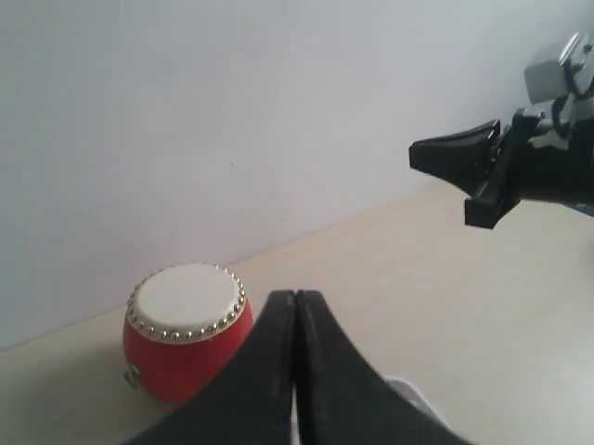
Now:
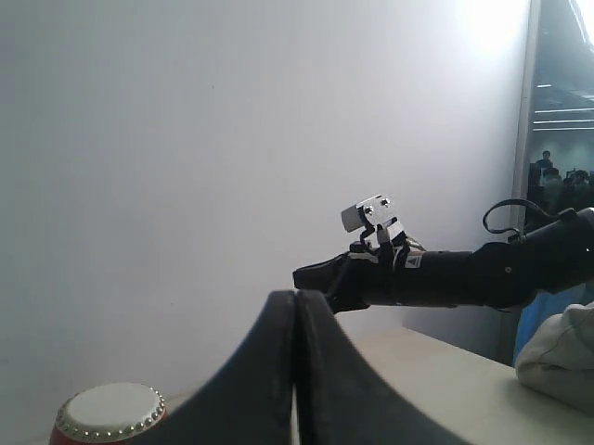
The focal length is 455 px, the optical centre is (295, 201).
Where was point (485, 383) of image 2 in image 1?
[578, 245]
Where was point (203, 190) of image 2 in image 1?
[261, 22]
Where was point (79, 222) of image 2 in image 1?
[110, 73]
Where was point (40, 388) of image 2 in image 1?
[100, 264]
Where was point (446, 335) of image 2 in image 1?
hidden
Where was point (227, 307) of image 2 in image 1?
[292, 167]
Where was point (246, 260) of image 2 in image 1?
[313, 111]
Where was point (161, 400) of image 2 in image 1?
[241, 287]
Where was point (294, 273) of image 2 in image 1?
[411, 148]
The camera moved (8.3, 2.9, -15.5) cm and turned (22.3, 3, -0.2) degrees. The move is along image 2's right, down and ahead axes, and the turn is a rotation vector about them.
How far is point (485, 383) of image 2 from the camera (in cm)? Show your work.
In image 1: (578, 245)
Lens distortion: small
Corrected for the turn = (578, 245) rotated by (-22.3, -3, 0.2) degrees = (577, 437)
Shift in x = 577 − 485 = 92 px
Pixels from centre = 577 − 295 = 282 px
Depth = (focal length × move right − pixels from centre × move ahead) ÷ shift = (455 × 8.3 − 282 × (-15.5)) ÷ 92 = (3776.5 − (-4371)) ÷ 92 = 8147.5 ÷ 92 = 88.6 cm
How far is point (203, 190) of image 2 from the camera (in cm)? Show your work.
In image 1: (261, 22)
Lens distortion: small
Corrected for the turn = (261, 22) rotated by (-22.3, -3, 0.2) degrees = (240, 207)
Shift in x = 240 − 203 = 37 px
Pixels from centre = 240 − 295 = -55 px
Depth = (focal length × move right − pixels from centre × move ahead) ÷ shift = (455 × 8.3 − (-55) × (-15.5)) ÷ 37 = (3776.5 − 852.5) ÷ 37 = 2924 ÷ 37 = 79.0 cm
